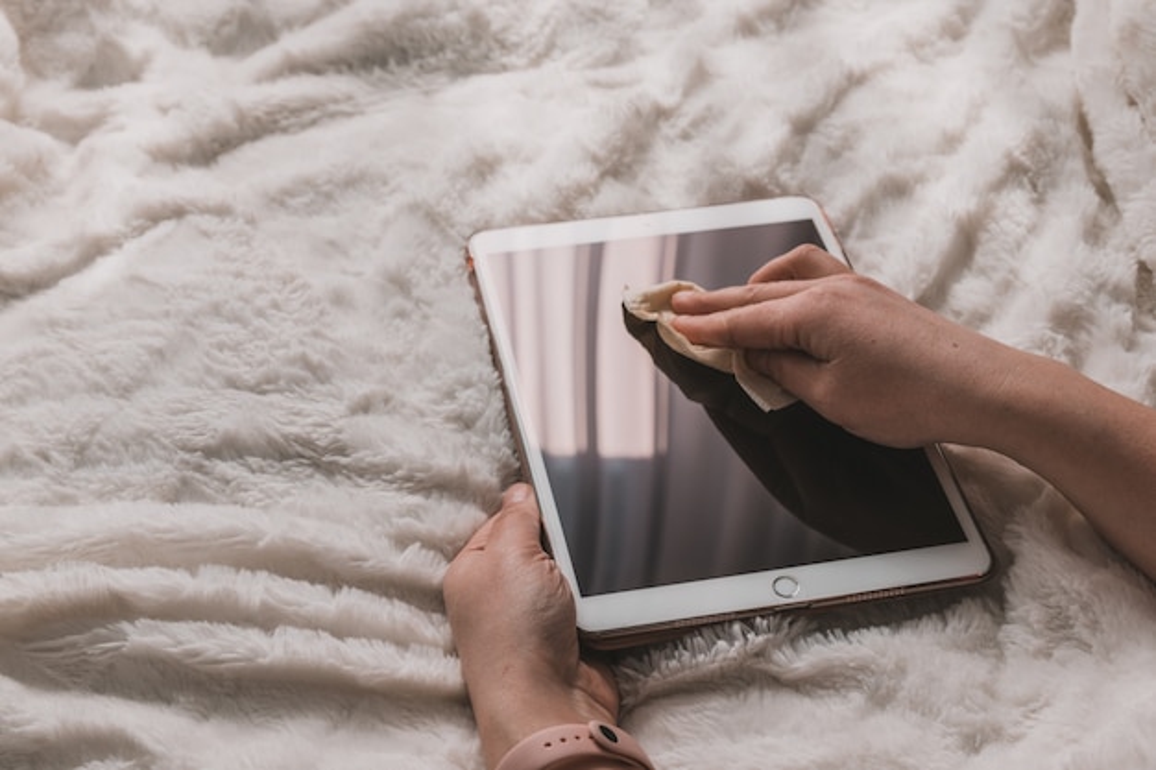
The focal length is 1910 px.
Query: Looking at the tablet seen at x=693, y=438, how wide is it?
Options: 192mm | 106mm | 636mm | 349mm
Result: 192mm
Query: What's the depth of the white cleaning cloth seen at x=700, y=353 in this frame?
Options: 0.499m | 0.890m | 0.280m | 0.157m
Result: 0.890m
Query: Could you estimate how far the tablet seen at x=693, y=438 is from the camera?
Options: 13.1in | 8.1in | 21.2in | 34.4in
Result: 34.4in
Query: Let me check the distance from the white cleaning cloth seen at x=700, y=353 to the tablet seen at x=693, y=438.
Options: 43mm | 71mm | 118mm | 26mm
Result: 43mm
